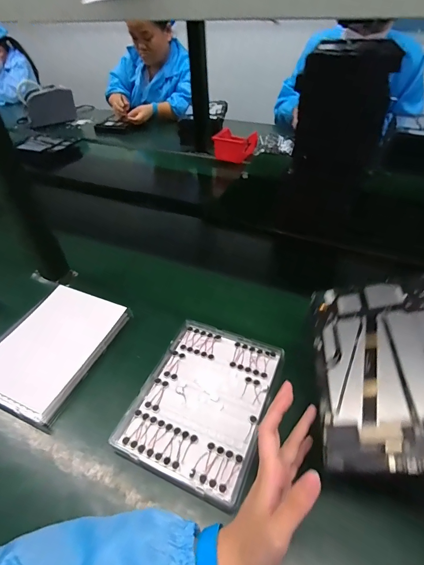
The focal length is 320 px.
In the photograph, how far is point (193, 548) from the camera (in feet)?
0.93

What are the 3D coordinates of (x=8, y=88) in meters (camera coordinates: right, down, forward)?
(-1.188, -1.128, 1.843)

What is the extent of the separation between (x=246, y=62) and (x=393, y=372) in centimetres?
130.9

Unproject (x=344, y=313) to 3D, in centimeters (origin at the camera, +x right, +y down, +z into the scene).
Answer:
(17.9, 4.2, 42.6)

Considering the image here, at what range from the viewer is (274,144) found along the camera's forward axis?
44.94 inches

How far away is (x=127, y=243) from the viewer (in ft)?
2.78

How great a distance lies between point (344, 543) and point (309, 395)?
0.487 feet

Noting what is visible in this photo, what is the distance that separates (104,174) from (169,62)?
55.2cm

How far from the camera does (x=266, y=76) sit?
1.26 meters

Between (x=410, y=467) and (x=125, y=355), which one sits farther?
(x=125, y=355)

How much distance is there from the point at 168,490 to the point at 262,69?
1420mm

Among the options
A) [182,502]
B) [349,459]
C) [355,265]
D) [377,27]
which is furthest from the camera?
[377,27]

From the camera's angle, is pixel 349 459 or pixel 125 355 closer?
pixel 349 459

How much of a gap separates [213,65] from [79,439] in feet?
4.41

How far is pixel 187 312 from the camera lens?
681 mm

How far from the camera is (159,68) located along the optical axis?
1.39 m

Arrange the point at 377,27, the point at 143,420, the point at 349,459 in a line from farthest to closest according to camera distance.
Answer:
the point at 377,27, the point at 143,420, the point at 349,459

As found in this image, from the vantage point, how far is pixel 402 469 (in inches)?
10.88

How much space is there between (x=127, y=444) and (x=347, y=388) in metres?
0.27

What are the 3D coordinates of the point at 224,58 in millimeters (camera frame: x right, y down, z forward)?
(50, -867, 1219)

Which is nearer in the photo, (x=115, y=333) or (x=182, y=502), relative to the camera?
(x=182, y=502)

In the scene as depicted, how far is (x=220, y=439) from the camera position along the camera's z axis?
1.289 feet

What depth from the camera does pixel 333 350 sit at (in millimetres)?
395
